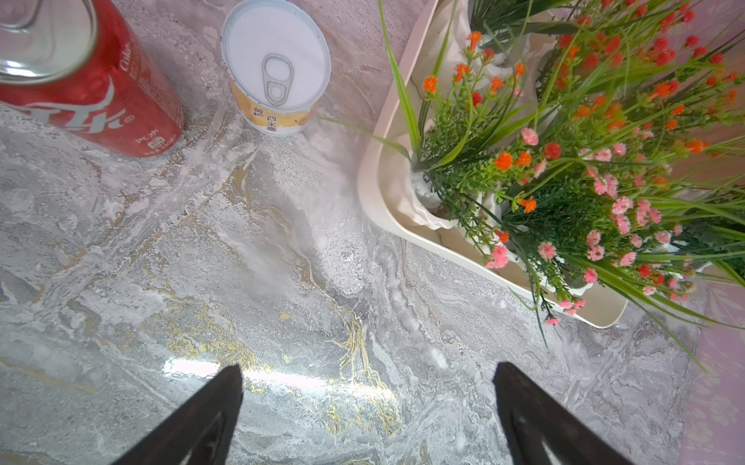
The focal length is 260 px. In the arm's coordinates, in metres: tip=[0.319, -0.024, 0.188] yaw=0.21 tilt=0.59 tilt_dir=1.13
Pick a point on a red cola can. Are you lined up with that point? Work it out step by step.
Red cola can: pixel (81, 78)
Spot straight below the gripper: (303, 281)
Offset right in the picture: about -0.109 m
Offset up in the picture: about 0.112 m
Picture right, in the arm's axes = (cos(yaw), sin(yaw)) = (cos(0.21), sin(0.21)) = (0.978, 0.208)
Picture up, in the arm's axes = (-sin(yaw), cos(yaw)) = (-0.208, 0.978)
Move = offset right * picture right + offset up * picture up = -0.109 * (0.978, 0.208) + 0.112 * (-0.208, 0.978) = (-0.130, 0.087) m
New position = tip + move = (0.319, -0.024) + (-0.130, 0.087) = (0.189, 0.063) m
Length of the move = sqrt((-0.130)^2 + 0.087^2) = 0.156 m
Lined up (within 0.02 m)? 0.156 >= 0.02, so no
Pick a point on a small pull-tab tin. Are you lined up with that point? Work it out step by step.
Small pull-tab tin: pixel (278, 70)
Spot straight below the gripper: (303, 281)
Offset right in the picture: about -0.025 m
Offset up in the picture: about 0.157 m
Picture right, in the arm's axes = (cos(yaw), sin(yaw)) = (cos(0.21), sin(0.21)) = (0.978, 0.208)
Picture up, in the arm's axes = (-sin(yaw), cos(yaw)) = (-0.208, 0.978)
Move = offset right * picture right + offset up * picture up = -0.025 * (0.978, 0.208) + 0.157 * (-0.208, 0.978) = (-0.057, 0.148) m
New position = tip + move = (0.319, -0.024) + (-0.057, 0.148) = (0.262, 0.124) m
Length of the move = sqrt((-0.057)^2 + 0.148^2) = 0.159 m
Lined up (within 0.02 m)? 0.159 >= 0.02, so no
